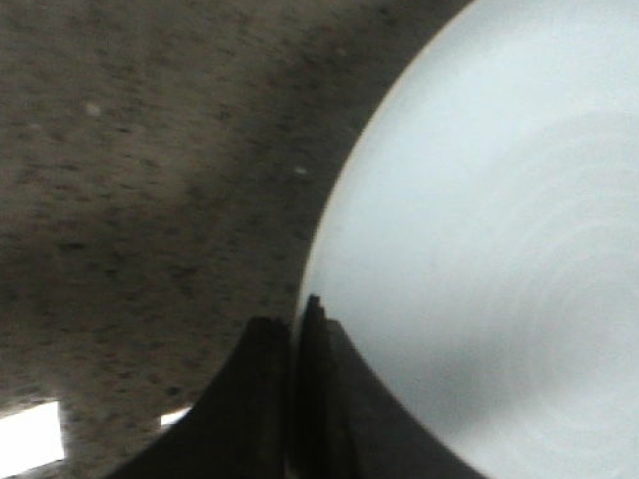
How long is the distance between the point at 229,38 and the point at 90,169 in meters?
0.057

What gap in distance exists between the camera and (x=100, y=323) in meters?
0.176

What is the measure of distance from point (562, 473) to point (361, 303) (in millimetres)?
83

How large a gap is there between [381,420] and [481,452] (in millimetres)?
108

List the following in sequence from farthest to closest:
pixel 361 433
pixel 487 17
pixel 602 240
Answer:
pixel 602 240 → pixel 487 17 → pixel 361 433

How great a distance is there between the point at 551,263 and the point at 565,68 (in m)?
0.053

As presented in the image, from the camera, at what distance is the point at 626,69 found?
175mm

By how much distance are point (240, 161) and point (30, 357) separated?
0.264 ft

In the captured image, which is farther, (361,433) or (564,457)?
(564,457)

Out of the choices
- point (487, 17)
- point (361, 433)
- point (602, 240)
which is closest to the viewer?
point (361, 433)

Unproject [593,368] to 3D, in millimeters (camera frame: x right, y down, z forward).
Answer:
(78, 37, 185)

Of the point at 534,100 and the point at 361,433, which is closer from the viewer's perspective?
the point at 361,433

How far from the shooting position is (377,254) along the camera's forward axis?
0.529 ft

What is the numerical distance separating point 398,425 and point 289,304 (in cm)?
11.0

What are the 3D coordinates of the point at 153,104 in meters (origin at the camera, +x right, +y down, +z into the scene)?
(-0.048, -0.040, 0.181)

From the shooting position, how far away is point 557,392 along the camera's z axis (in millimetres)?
184

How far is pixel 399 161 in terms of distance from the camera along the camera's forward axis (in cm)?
16.0

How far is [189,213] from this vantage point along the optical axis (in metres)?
0.183

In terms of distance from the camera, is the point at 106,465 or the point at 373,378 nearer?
the point at 373,378

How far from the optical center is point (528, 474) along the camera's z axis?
0.185 metres

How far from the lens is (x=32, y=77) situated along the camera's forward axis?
172 mm

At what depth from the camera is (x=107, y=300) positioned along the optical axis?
0.177 metres

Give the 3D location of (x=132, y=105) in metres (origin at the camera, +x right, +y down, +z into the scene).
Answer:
(-0.054, -0.039, 0.179)
